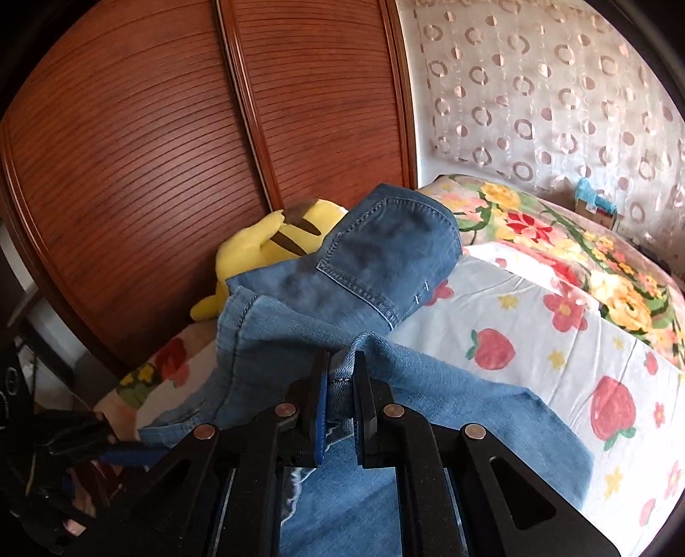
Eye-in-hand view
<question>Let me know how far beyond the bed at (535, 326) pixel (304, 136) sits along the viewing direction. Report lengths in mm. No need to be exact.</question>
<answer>460 mm</answer>
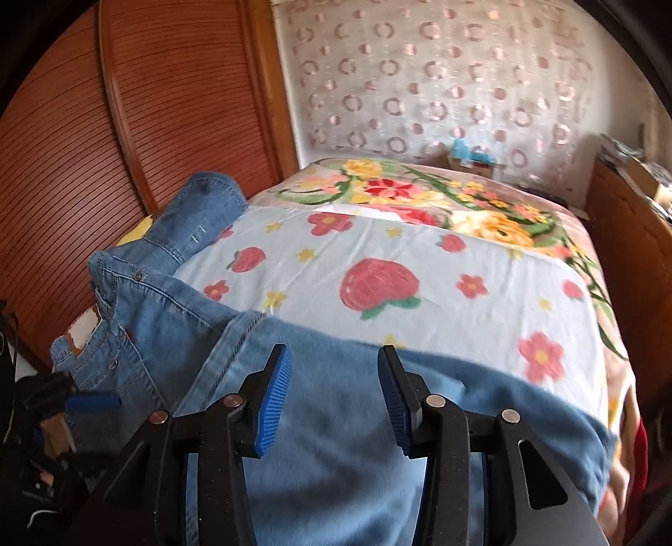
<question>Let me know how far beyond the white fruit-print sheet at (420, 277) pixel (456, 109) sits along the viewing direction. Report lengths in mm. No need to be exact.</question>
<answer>1001 mm</answer>
